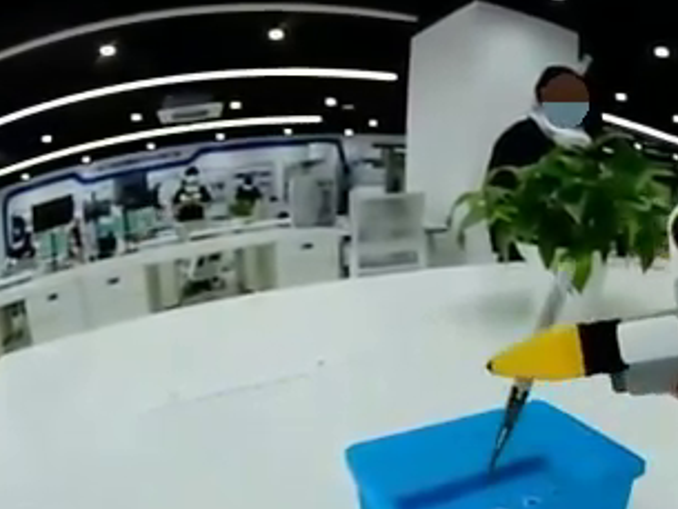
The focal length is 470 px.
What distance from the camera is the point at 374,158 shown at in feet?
17.675

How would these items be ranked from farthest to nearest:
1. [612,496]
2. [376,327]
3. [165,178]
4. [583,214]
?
[165,178] > [376,327] > [583,214] > [612,496]

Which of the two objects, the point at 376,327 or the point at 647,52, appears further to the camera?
the point at 647,52

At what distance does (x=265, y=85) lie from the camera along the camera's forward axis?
539.8cm

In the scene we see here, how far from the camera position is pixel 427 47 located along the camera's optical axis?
3.716 metres

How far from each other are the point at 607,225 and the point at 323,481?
0.581 meters

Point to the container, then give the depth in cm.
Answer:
[416, 501], 29.1 cm

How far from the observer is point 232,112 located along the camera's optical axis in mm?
5405

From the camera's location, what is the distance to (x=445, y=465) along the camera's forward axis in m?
0.304

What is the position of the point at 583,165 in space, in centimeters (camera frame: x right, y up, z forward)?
(37.9, 16.4, 68.4)

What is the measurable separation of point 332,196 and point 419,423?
3345 millimetres

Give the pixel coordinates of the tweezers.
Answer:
(505, 432)

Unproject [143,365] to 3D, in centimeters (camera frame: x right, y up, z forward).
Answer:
(-32.1, -15.0, 69.5)

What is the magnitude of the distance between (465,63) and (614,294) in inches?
108.70

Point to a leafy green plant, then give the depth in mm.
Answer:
[583,207], 641 mm

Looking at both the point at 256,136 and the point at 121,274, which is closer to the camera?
the point at 121,274

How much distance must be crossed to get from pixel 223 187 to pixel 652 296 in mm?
4974

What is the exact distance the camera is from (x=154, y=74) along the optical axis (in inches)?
174.68

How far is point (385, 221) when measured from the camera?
3137 mm

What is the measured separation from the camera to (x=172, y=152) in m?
5.309
